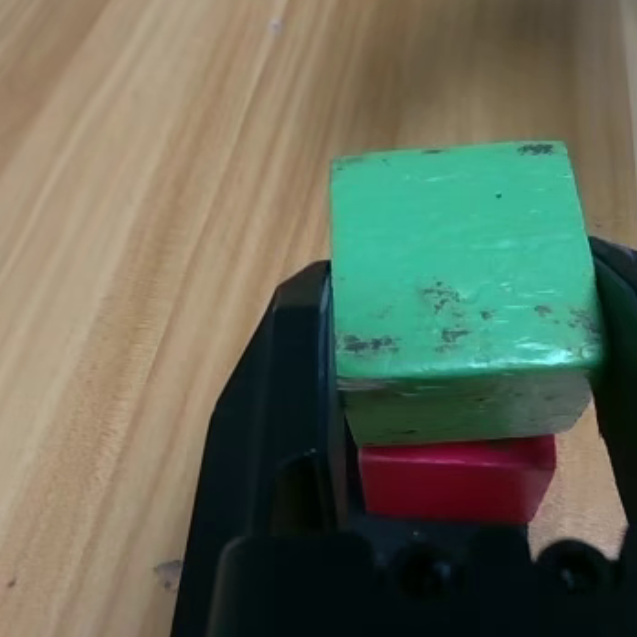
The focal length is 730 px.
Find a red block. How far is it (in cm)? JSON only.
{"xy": [482, 482], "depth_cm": 14.0}
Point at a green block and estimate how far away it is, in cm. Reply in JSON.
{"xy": [465, 302], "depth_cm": 11.1}
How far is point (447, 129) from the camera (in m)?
0.252
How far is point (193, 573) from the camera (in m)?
0.074
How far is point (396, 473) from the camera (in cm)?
14.0
